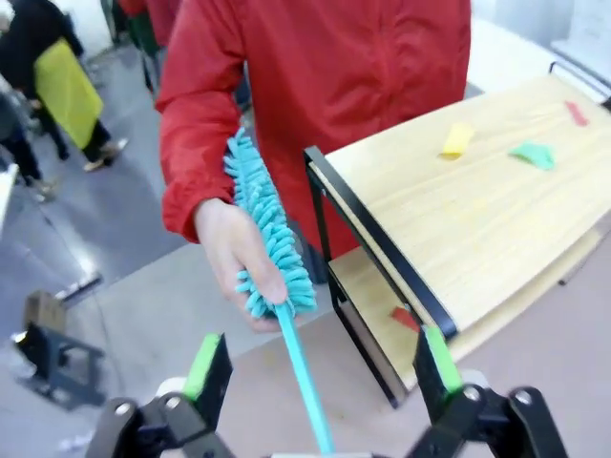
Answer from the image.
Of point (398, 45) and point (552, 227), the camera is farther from point (398, 45).
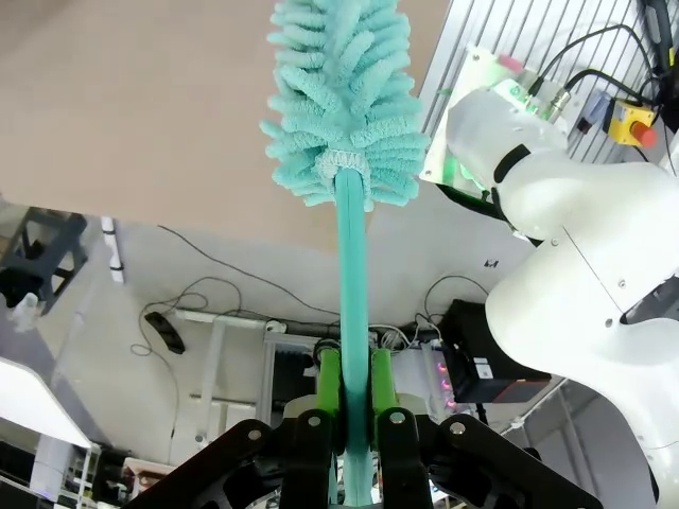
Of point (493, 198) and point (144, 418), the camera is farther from point (144, 418).
